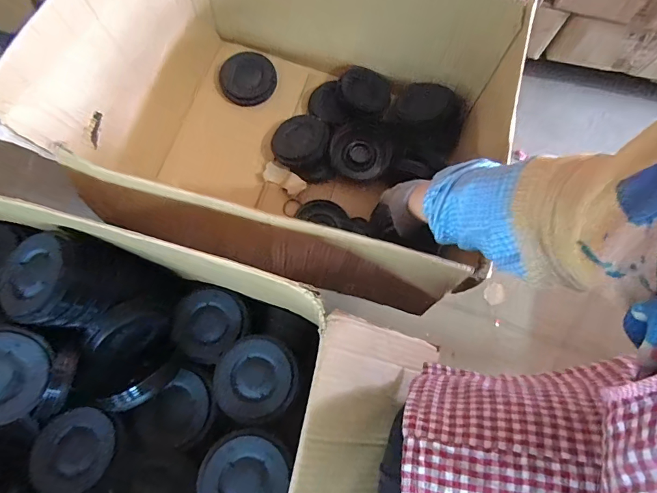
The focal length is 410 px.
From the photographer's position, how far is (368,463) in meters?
0.464

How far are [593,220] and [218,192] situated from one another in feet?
2.353

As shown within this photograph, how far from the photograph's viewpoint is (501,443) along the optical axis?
1.047 feet

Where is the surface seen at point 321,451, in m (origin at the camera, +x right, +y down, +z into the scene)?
(-0.007, 0.208, 0.414)

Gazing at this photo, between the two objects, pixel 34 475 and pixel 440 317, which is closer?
pixel 34 475

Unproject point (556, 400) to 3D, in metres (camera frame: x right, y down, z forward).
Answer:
(0.197, 0.133, 0.352)

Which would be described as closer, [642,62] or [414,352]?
[414,352]

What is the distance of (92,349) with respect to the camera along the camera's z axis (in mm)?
576

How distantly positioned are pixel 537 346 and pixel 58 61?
1.122 m

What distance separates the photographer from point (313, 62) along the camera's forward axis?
0.924m

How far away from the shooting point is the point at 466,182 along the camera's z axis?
1.491ft

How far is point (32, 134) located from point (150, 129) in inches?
15.84

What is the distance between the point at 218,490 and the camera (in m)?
0.521

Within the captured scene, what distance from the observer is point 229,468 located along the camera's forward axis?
0.531 meters

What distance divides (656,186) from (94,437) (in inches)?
26.71

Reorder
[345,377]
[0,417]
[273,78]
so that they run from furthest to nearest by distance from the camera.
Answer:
1. [273,78]
2. [0,417]
3. [345,377]

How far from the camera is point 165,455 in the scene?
56.0 centimetres

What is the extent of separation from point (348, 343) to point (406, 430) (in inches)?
5.17

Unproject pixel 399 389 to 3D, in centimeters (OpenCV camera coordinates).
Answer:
(8.8, 17.9, 51.0)

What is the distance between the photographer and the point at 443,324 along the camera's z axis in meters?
1.151

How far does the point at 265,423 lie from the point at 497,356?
803 mm

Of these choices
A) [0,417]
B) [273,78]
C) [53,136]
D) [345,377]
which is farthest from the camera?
[273,78]

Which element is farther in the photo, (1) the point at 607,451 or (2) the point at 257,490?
(2) the point at 257,490
